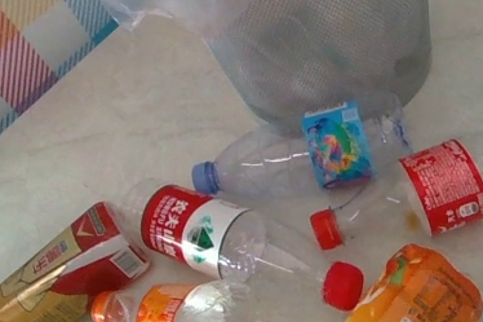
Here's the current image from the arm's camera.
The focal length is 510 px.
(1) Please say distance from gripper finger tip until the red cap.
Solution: Roughly 28.5 centimeters
